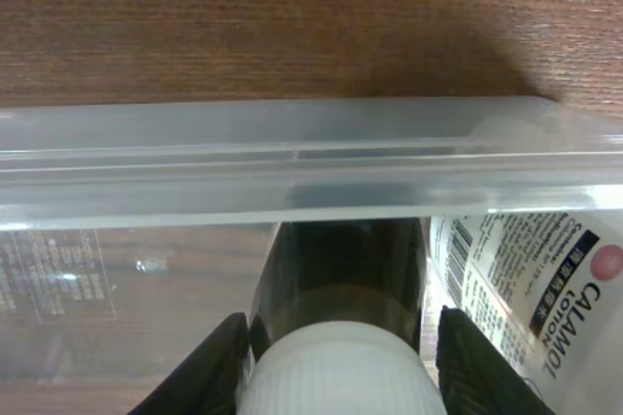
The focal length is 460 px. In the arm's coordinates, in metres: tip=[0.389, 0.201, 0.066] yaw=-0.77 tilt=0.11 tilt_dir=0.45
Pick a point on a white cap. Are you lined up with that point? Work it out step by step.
White cap: pixel (340, 375)
Going straight down, the gripper lands at: (318, 199)
Gap right in the image ≈ 0.001 m
Gap up in the image ≈ 0.015 m (measured parallel to the ground, though from here the point appears below the landing spot)
Image right, in the arm's axes = (cos(yaw), sin(yaw)) = (cos(-0.77), sin(-0.77)) = (0.718, -0.696)
Image up, in the arm's axes = (-sin(yaw), cos(yaw)) = (0.696, 0.718)
Move = gap right · image right + gap up · image up = 0.001 · (0.718, -0.696) + 0.015 · (0.696, 0.718) = (0.011, 0.010) m
New position = tip + move = (0.389, 0.201) + (0.011, 0.010) = (0.400, 0.211) m
Distance to move = √(0.011² + 0.010²) = 0.015 m
Lined up (within 0.02 m)? 0.015 < 0.02, so yes
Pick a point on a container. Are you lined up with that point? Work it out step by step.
Container: pixel (120, 286)
Going straight down, the gripper lands at: (318, 199)
Gap right in the image ≈ -0.076 m
Gap up in the image ≈ -0.036 m
Image right, in the arm's axes = (cos(yaw), sin(yaw)) = (cos(-0.77), sin(-0.77)) = (0.718, -0.696)
Image up, in the arm's axes = (-sin(yaw), cos(yaw)) = (0.696, 0.718)
Move = gap right · image right + gap up · image up = -0.076 · (0.718, -0.696) + (-0.036) · (0.696, 0.718) = (-0.080, 0.027) m
New position = tip + move = (0.389, 0.201) + (-0.080, 0.027) = (0.309, 0.228) m
Distance to move = √((-0.080)² + 0.027²) = 0.084 m
Lined up (within 0.02 m)? 0.084 ≥ 0.02, so no
